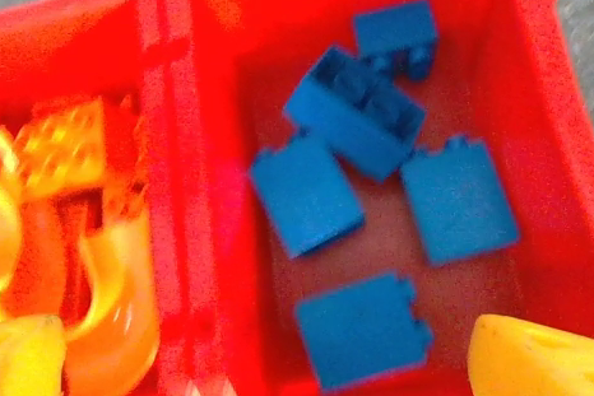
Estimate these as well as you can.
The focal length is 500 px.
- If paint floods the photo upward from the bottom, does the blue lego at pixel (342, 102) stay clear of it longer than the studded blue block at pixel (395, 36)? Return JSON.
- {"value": "no"}
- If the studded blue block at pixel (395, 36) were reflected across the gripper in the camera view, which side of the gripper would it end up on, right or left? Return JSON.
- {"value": "left"}
